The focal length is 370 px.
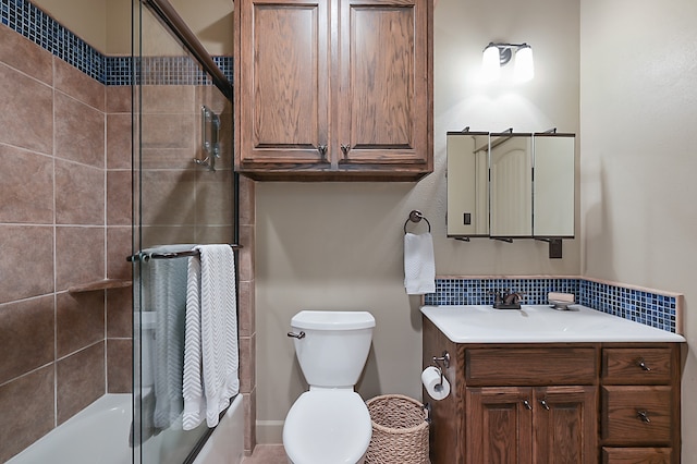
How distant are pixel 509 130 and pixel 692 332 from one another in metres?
1.19

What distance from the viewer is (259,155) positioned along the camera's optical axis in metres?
1.73

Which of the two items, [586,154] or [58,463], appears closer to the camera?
[58,463]

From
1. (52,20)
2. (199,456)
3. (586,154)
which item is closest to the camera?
(199,456)

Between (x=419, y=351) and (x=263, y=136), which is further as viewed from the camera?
(x=419, y=351)

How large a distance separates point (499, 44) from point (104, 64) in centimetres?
216

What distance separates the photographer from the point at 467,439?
143 centimetres

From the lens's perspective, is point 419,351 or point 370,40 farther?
point 419,351

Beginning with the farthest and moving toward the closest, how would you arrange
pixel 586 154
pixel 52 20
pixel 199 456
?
pixel 586 154 > pixel 52 20 > pixel 199 456

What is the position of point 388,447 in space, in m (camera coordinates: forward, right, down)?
(1.71, 0.18, 0.99)

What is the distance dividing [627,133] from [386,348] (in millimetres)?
1625

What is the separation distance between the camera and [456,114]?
2119 mm

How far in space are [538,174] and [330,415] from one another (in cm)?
161

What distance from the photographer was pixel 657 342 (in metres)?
1.46

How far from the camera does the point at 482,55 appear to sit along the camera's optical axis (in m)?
2.10

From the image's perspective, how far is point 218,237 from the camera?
1691 mm

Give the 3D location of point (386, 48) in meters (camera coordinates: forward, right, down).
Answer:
(1.74, 0.18, -0.86)

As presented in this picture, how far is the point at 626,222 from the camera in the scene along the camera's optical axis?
178 centimetres

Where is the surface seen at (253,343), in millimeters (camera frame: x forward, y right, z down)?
(2086, -535, 627)

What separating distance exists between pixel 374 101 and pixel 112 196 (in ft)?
4.84

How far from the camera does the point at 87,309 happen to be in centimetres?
189

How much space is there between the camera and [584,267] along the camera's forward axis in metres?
2.11

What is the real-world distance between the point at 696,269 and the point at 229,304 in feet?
6.07
